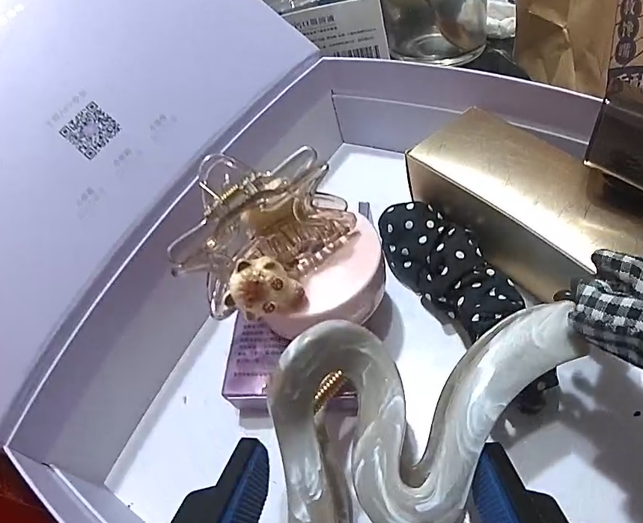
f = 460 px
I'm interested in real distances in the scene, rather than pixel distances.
* **est. distance the spot at pixel (54, 155) to the spot at pixel (73, 112):** 1.9 cm.
* **depth at the spot at pixel (73, 112):** 15.4 cm.
* **the spot at pixel (409, 177)–the spot at pixel (566, 416) distance:** 11.2 cm.
* **the spot at pixel (61, 389) depth from viewpoint:** 13.9 cm.
